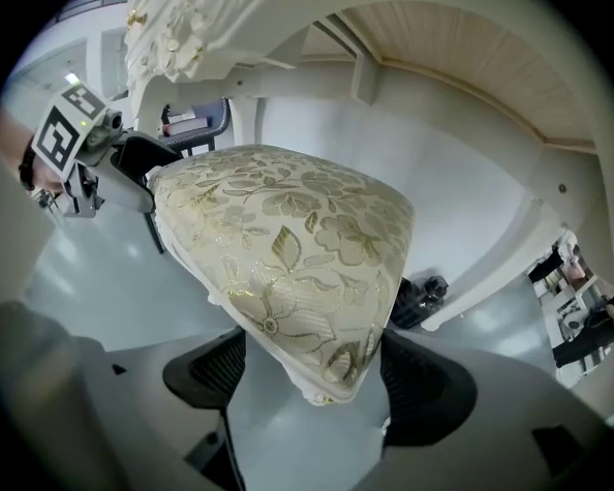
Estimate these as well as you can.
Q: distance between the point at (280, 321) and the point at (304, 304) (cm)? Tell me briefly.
Straight line: 1.3 cm.
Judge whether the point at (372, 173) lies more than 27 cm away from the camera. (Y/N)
Y
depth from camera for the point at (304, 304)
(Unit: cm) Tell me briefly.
6.5 cm.
